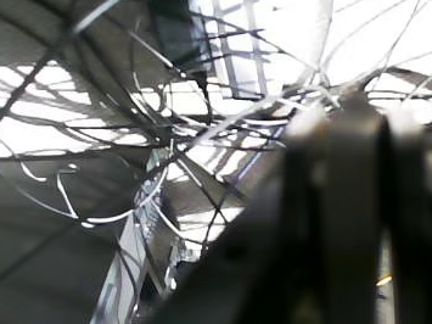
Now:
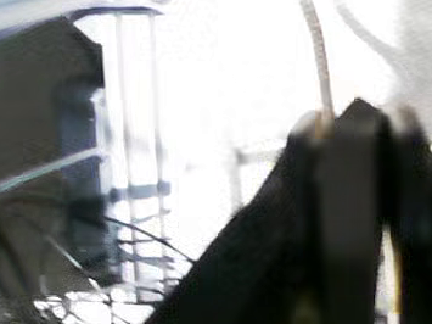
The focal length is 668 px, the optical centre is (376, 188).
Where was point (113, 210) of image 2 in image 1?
[196, 2]
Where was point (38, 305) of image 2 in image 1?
[134, 98]
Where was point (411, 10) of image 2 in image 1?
out of view
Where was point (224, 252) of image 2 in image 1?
on the gripper
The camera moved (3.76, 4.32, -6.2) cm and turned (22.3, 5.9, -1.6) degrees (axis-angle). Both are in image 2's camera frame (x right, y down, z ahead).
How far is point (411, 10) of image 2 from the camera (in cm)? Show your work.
Same point in image 1: out of view, so can't triangulate
Estimated depth ≈ 69.7 cm
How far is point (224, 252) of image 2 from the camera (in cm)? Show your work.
Same point in image 1: it moves with the camera, so can't triangulate
Estimated depth ≈ 8.6 cm
